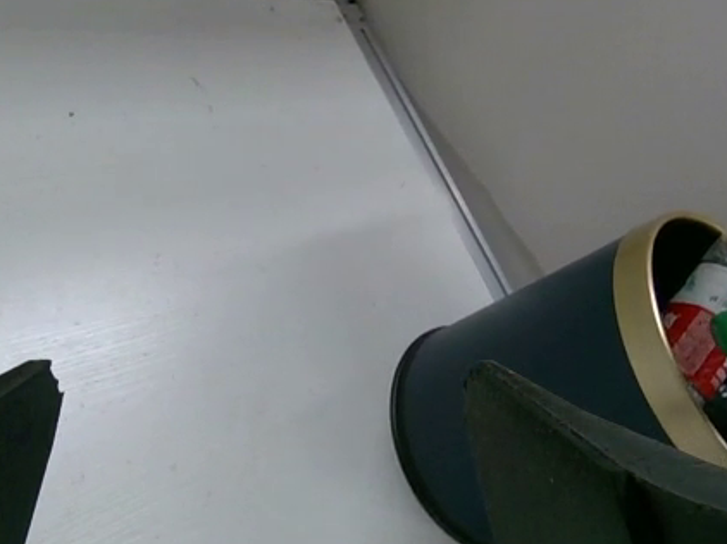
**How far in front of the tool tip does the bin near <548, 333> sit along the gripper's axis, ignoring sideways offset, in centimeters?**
21.2 cm.

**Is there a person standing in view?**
No, nobody is in view.

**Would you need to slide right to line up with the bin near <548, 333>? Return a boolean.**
True

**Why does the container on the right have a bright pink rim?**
Its rim is gold, not pink.

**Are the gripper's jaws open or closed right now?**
The gripper is open, with a wide gap between its jaws.

